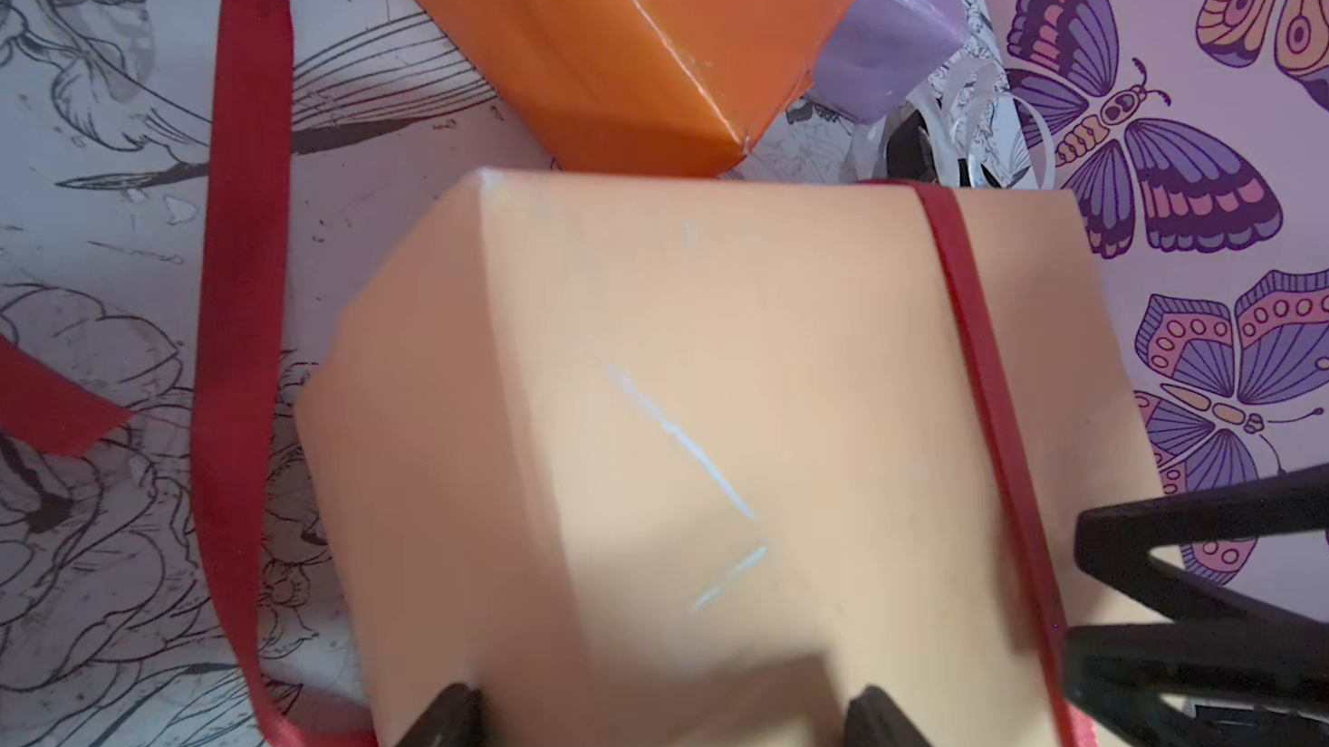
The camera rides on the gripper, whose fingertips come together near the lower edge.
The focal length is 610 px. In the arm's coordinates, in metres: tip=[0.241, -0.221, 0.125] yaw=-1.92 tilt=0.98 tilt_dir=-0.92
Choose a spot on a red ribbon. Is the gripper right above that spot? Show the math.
Red ribbon: pixel (252, 104)
Spot straight below the gripper: (667, 719)
Offset right in the picture ≈ -0.069 m
Offset up in the picture ≈ 0.147 m
Picture right, in the arm's axes = (cos(yaw), sin(yaw)) = (cos(-1.92), sin(-1.92)) = (-0.342, -0.940)
Picture up, in the arm's axes = (-sin(yaw), cos(yaw)) = (0.940, -0.342)
Move = offset right * picture right + offset up * picture up = -0.069 * (-0.342, -0.940) + 0.147 * (0.940, -0.342) = (0.162, 0.015) m
Target = tip + move = (0.241, -0.221) + (0.162, 0.015) = (0.403, -0.206) m
Length of the move = sqrt(0.162^2 + 0.015^2) = 0.163 m
Lined up (within 0.02 m)? 0.163 >= 0.02, so no
